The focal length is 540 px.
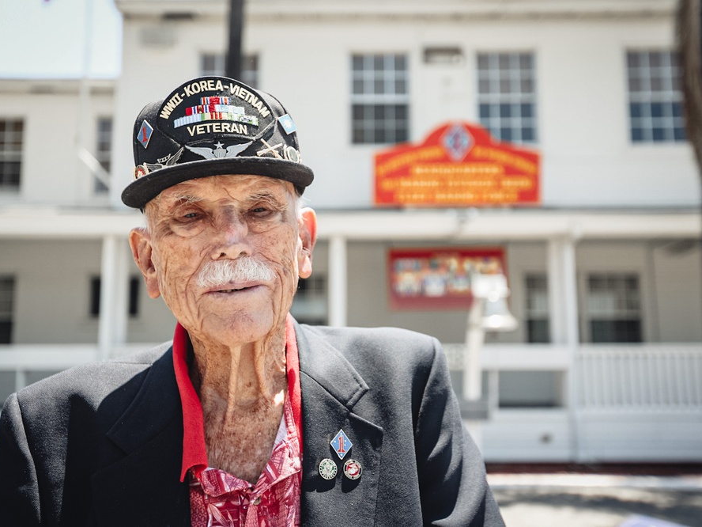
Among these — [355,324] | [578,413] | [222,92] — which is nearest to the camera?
[222,92]

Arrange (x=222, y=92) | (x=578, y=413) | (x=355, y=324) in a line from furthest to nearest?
(x=355, y=324) → (x=578, y=413) → (x=222, y=92)

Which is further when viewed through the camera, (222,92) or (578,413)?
(578,413)

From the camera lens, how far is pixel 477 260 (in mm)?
9938

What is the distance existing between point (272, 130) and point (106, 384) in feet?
2.69

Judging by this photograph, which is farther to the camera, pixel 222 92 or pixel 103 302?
pixel 103 302

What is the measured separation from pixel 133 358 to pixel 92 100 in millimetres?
12333

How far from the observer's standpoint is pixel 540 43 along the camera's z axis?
1068 cm

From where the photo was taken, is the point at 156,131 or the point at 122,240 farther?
the point at 122,240

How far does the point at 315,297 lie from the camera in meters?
11.9

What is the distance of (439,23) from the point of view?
10644 millimetres

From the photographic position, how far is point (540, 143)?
34.6 ft

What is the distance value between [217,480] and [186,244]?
0.59m

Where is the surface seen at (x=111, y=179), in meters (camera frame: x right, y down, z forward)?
(-4.76, -1.67, 10.67)

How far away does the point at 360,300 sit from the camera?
11562 millimetres

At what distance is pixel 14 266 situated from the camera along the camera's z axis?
11.9 m

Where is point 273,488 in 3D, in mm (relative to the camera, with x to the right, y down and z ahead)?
(-197, 567, 1365)

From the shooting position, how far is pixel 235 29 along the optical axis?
7054mm

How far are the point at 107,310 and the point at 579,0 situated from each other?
10420 millimetres

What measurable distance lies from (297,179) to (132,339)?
447 inches

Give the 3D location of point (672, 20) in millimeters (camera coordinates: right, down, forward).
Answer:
(6246, -4728, 10700)

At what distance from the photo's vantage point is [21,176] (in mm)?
11752

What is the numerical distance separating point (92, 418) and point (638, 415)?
966 cm
